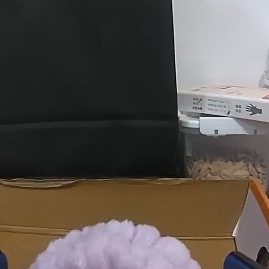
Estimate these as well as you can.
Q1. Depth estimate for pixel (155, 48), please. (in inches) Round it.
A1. 12 in

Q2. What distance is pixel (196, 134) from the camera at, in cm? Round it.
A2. 36 cm

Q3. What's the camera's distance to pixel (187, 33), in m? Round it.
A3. 0.43 m

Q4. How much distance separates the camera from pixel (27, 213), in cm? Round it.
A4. 36 cm

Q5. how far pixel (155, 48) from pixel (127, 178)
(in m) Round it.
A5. 0.13 m

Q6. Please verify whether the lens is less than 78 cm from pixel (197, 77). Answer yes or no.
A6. yes

